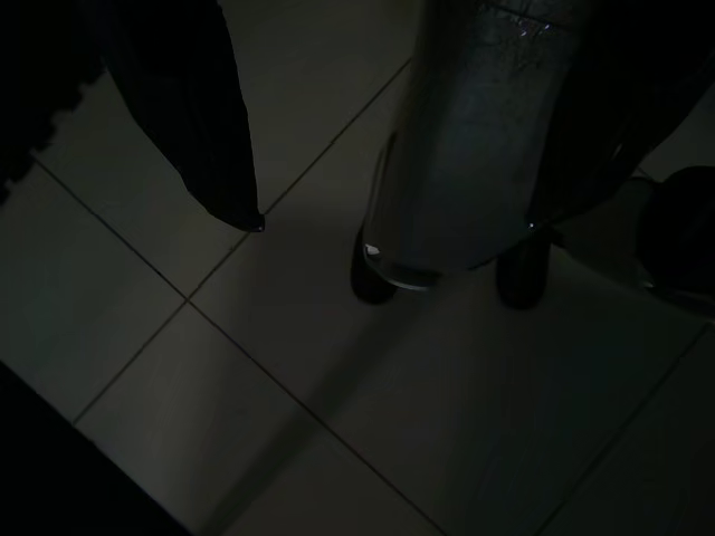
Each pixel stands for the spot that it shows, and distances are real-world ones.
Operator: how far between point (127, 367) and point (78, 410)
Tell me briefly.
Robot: About 9 centimetres apart.
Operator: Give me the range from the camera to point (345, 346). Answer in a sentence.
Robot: Point (345, 346) sits about 61 centimetres away.
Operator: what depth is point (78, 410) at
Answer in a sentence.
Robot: It's 61 centimetres away.
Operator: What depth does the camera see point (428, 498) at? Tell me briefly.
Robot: Around 60 centimetres.
